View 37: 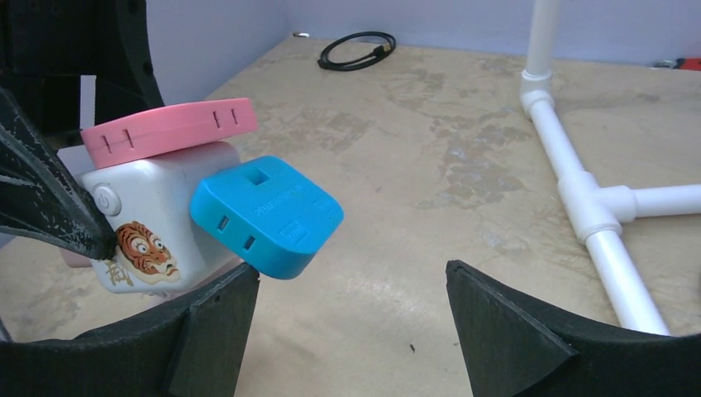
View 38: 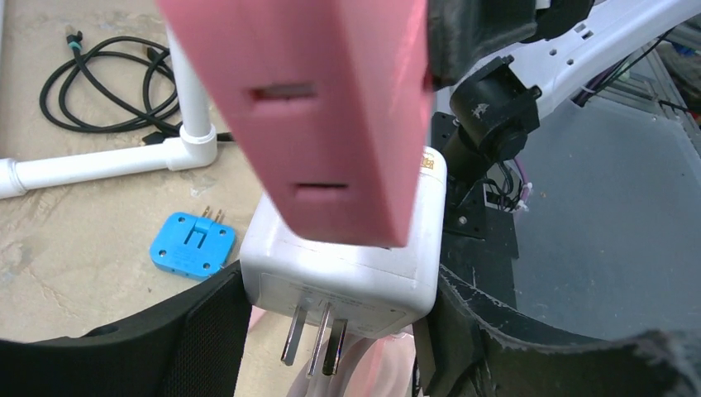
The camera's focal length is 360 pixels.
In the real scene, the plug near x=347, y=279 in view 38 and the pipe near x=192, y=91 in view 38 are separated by 27.2 cm, point to point.
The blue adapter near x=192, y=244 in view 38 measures 6.5 cm across.
